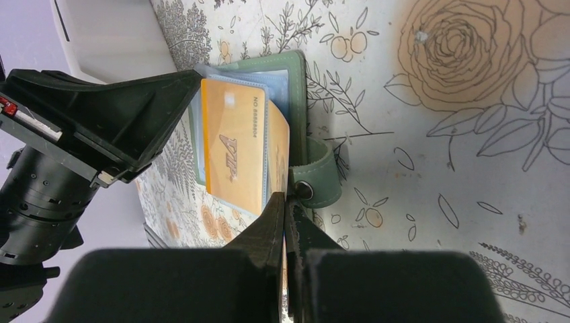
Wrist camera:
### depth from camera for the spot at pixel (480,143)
About 91 millimetres.

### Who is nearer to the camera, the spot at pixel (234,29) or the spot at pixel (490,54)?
The spot at pixel (490,54).

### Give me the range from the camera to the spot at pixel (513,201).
About 88 millimetres.

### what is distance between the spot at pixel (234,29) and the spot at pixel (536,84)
About 162 millimetres.

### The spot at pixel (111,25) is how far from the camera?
About 253 millimetres.

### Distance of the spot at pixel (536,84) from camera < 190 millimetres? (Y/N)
Y.

